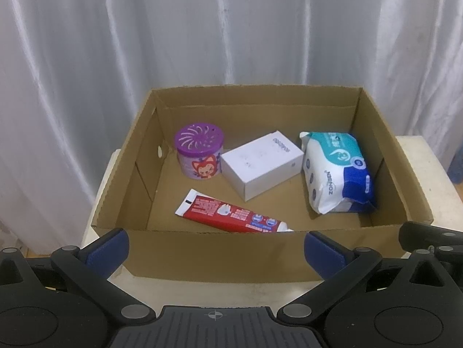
How much length does the white carton at 255,167 have (centimeters)? No need to be exact. Answer: 10
How wide does the white carton at 255,167 measure (centimeters)? No need to be exact. Answer: 7
Please estimate how far the purple-lidded jar at 198,142 lies from the cardboard box at 145,188. In centimeters, please. No need to be exact. Answer: 9
2.4cm of clearance, enough for the purple-lidded jar at 198,142? Answer: no
